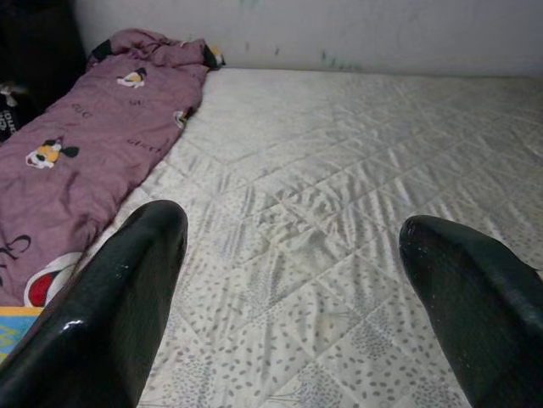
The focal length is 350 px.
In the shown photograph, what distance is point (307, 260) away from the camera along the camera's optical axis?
59.0cm

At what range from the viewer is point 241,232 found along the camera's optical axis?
0.643m

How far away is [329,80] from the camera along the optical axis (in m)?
1.279

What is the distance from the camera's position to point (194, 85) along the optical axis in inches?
45.07

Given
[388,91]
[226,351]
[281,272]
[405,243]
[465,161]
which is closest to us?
[405,243]

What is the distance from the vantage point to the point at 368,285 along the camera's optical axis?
1.796 feet

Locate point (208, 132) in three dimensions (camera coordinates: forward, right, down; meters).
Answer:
(0.955, -0.179, -0.202)

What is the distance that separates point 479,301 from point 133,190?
0.758 meters

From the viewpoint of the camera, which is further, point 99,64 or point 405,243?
point 99,64

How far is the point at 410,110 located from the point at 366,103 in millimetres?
136

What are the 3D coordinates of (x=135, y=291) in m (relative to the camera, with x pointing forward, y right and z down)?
(0.067, -0.027, 0.017)

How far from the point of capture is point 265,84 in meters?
1.234

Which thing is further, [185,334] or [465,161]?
[465,161]

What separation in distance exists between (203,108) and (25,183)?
1.728ft

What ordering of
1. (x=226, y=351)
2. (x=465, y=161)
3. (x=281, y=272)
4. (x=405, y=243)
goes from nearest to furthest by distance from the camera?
(x=405, y=243) < (x=226, y=351) < (x=281, y=272) < (x=465, y=161)

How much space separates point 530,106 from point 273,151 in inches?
35.30

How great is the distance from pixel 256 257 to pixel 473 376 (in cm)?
53.1

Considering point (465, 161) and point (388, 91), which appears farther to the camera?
point (388, 91)

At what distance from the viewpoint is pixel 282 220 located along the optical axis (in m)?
0.669

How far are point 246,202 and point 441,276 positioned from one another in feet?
2.095

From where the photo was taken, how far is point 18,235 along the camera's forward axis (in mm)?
595

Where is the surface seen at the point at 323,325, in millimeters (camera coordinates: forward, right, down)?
(492, 72, 171)

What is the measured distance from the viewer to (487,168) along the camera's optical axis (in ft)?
2.714
